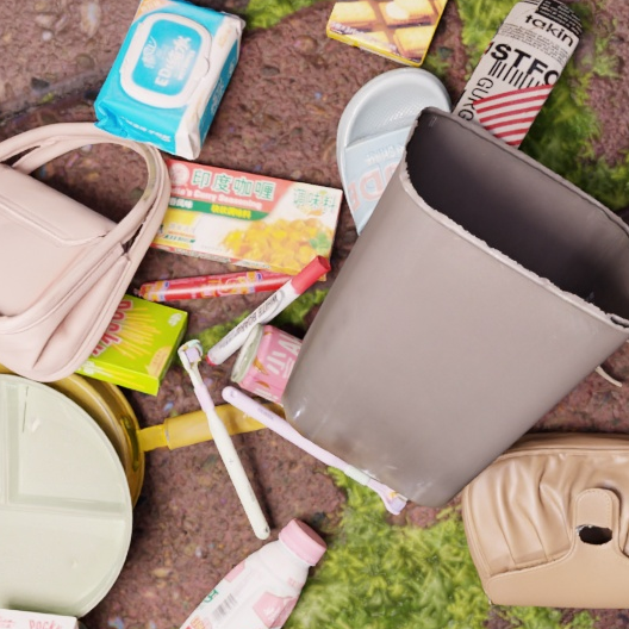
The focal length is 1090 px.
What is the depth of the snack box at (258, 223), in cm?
93.9
